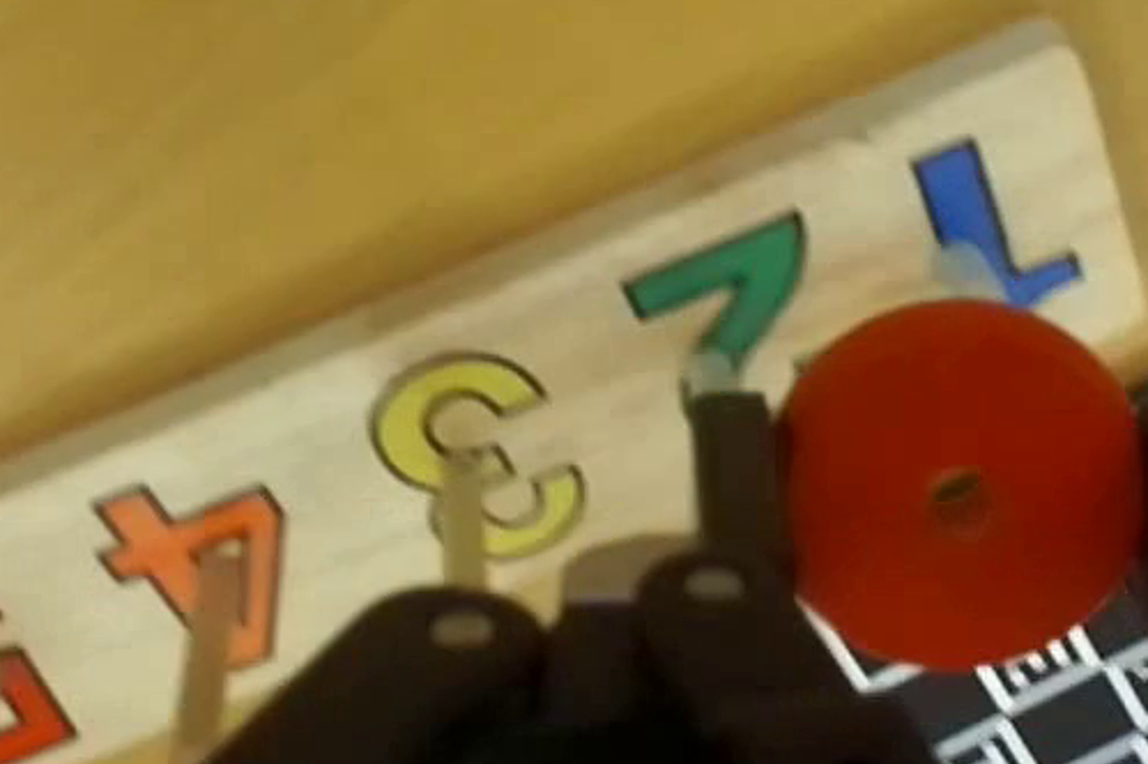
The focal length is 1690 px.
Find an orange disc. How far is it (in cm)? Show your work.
Location: (958, 419)
Endpoints: (956, 303), (972, 666)
Size in pixels = sqrt((972 - 956)^2 + (666 - 303)^2) = 363 px
Physical size: about 3.6 cm
Distance = focal length * physical size / size in pixels = 1690 * 3.6 / 363 = 16.8 cm
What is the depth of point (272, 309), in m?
0.25
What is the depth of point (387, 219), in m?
0.25
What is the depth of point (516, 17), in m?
0.23
